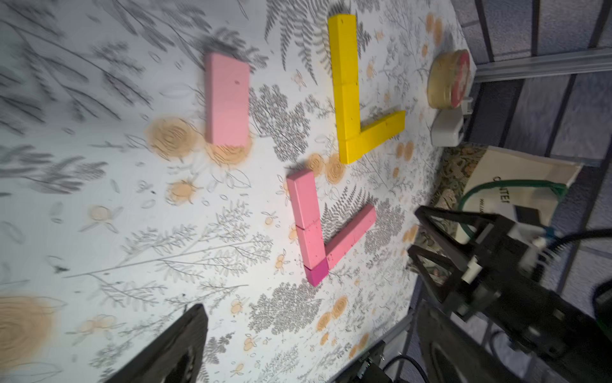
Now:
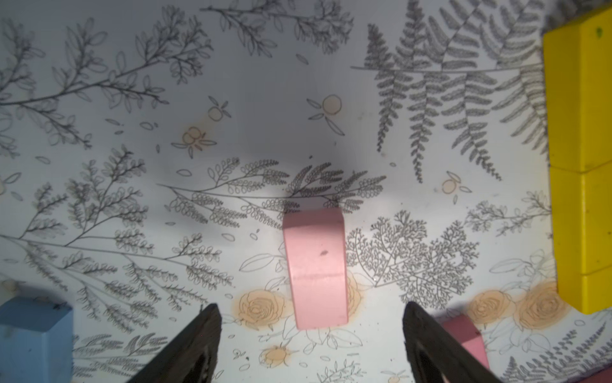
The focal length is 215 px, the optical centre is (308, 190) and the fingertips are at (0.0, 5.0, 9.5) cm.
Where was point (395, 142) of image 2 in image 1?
[273, 39]
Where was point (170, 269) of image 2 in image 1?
[81, 69]
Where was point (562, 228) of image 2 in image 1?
[338, 117]
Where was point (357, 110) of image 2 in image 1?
[255, 7]
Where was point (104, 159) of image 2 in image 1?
out of view
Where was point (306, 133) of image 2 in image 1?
[227, 6]
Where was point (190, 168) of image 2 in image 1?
out of view
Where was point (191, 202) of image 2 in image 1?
[123, 9]
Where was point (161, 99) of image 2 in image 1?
out of view
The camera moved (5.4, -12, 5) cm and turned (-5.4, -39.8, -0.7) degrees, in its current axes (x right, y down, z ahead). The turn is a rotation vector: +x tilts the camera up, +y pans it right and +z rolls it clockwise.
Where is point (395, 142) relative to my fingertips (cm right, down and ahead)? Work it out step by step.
Match in image 1: (273, 39)
Lens distortion: small, but non-square pixels can throw off triangulation
Depth by eye ~ 10.4 cm
Right of the camera = (x - centre x) * depth / focal length = (395 - 308) * 10.4 / 215 = 4.2 cm
Down from the camera = (y - centre y) * depth / focal length = (142 - 190) * 10.4 / 215 = -2.3 cm
From the fingertips = (right, down, depth) - fingertips = (4.2, -2.3, 10.4) - (0.0, 5.0, 9.5) = (4.2, -7.3, 0.9) cm
If I closed now, would that point be between the fingertips? no
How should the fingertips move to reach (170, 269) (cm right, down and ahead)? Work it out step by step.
Match in image 1: (81, 69)
Lens distortion: small
Corrected for the turn = (81, 69) rotated by (5.4, 39.8, 0.7) degrees = (280, 83)
Disparity in y = 83 - 269 = -186 px
Pixels from centre = 83 - 190 = -107 px
Depth = (focal length * move down - pixels from centre * move ahead) / disparity = (215 * (-12) - (-107) * 5) / (-186) = (-2580 - (-535)) / (-186) = -2045 / (-186) = 11.0 cm
Right of the camera ~ -7.1 cm
Down from the camera ~ 3.8 cm
From the fingertips = (right, down, depth) - fingertips = (-7.1, 3.8, 11.0) - (0.0, 5.0, 9.5) = (-7.1, -1.2, 1.5) cm
If I closed now, would that point be between the fingertips? no
